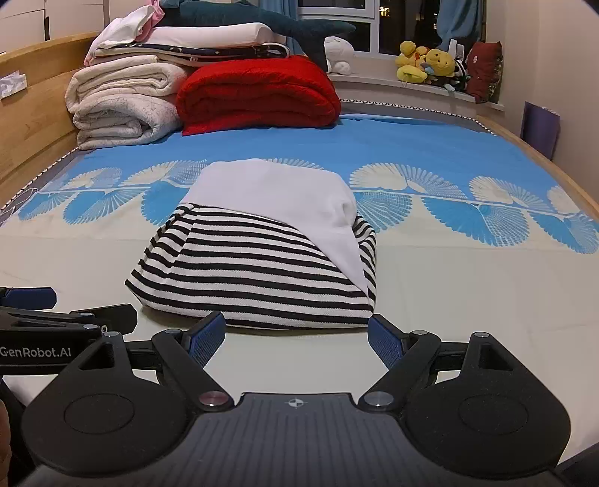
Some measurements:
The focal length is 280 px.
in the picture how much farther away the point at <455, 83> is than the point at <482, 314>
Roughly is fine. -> 33 inches
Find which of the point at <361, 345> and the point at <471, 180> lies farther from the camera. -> The point at <471, 180>
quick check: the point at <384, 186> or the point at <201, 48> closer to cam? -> The point at <384, 186>
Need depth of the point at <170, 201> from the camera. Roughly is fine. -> 21 inches
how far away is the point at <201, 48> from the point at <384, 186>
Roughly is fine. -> 33 inches
